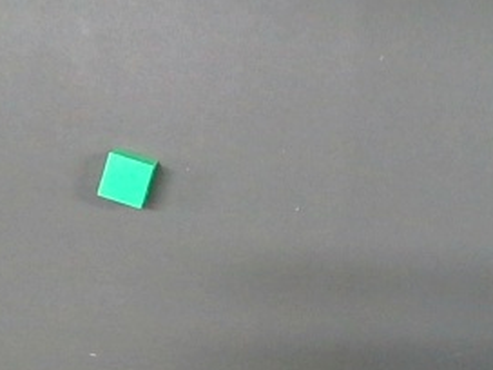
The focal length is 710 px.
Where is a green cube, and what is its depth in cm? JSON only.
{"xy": [129, 173], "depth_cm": 56.2}
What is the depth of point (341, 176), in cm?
57.3
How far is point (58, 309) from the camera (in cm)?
59.3
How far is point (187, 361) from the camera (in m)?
0.601
